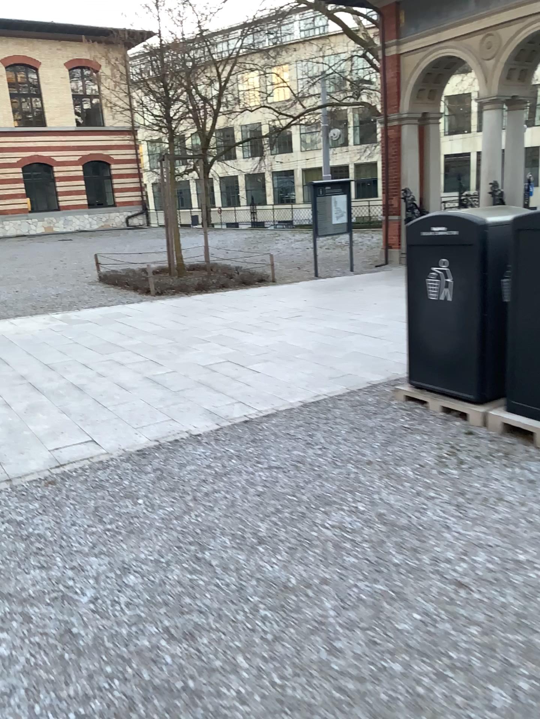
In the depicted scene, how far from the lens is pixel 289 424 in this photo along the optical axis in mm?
4203

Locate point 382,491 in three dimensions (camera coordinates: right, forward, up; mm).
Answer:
(601, 3148, -741)

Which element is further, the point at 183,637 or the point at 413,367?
the point at 413,367

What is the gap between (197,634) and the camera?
2164mm

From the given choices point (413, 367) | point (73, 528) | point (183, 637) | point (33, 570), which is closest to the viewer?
point (183, 637)

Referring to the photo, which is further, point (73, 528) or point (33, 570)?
point (73, 528)

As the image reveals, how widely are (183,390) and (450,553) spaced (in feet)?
9.44

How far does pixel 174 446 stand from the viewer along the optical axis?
3.92 meters

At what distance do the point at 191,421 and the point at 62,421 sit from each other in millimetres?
975

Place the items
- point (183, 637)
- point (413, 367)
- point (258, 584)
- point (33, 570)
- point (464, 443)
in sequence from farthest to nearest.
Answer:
point (413, 367) > point (464, 443) > point (33, 570) > point (258, 584) > point (183, 637)

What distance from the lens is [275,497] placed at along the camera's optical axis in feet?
10.3

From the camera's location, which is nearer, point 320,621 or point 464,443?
point 320,621

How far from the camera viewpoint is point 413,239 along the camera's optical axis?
13.6ft

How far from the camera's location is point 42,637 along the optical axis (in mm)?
2178

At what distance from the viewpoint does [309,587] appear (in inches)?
94.6

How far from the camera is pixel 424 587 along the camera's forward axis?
2.37 m

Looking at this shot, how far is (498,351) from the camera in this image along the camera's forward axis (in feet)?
13.1

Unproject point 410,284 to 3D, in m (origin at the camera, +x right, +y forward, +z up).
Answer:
(1.03, 4.31, 0.49)

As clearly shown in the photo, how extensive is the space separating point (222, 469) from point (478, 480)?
1442mm

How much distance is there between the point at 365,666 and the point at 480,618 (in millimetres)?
502

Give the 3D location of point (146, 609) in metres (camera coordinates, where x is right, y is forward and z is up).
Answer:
(-0.47, 2.31, -1.00)

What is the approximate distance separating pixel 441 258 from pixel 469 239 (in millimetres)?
245

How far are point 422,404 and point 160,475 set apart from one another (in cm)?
203
